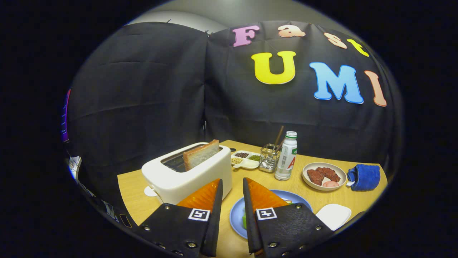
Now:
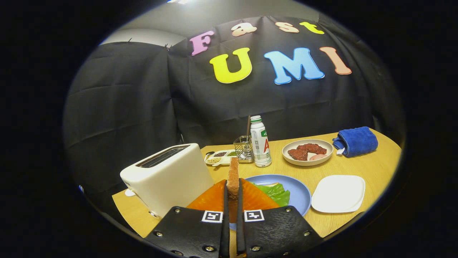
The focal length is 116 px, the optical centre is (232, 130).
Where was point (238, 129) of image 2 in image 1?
[266, 133]
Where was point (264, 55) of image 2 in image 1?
[310, 64]
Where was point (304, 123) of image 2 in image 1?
[328, 143]
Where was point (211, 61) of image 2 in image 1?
[253, 56]
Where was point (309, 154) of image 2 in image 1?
[324, 178]
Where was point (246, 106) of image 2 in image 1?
[280, 112]
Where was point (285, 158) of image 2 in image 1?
[303, 177]
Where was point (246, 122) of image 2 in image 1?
[277, 130]
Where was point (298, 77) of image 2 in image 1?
[338, 97]
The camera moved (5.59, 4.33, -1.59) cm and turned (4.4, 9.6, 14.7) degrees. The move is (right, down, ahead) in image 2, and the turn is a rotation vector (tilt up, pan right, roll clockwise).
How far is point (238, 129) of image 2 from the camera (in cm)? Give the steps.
Match in image 1: (266, 133)
Lens distortion: small
Corrected for the turn = (266, 133) rotated by (-4.4, -9.6, -14.7) degrees = (247, 136)
Parallax in x = 247 - 238 = 9 px, too small to triangulate
Depth ≈ 77.8 cm
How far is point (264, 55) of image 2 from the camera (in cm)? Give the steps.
Match in image 1: (310, 64)
Lens distortion: too large to triangulate
Depth ≈ 59.7 cm
